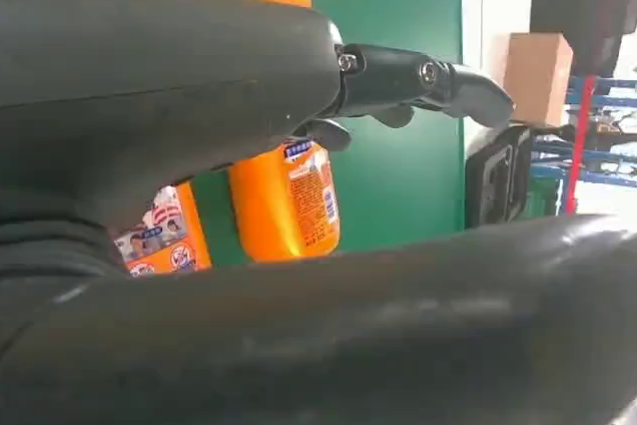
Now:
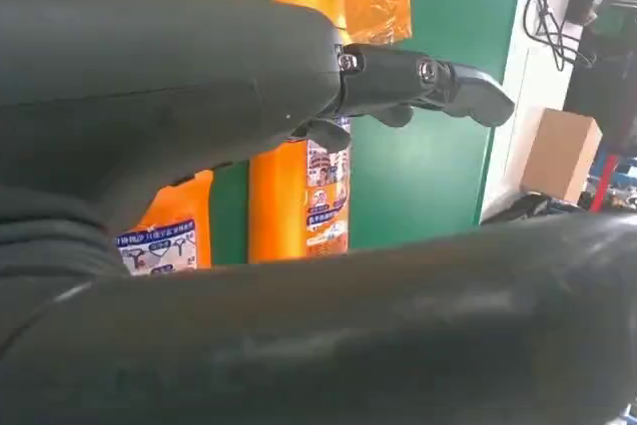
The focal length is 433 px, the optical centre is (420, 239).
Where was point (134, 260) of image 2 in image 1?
hidden
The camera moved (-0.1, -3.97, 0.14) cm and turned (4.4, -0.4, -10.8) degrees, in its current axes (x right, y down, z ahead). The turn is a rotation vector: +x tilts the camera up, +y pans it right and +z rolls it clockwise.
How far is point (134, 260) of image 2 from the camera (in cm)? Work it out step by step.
Same point in image 1: hidden, so can't triangulate
Depth by eye: about 21.1 cm
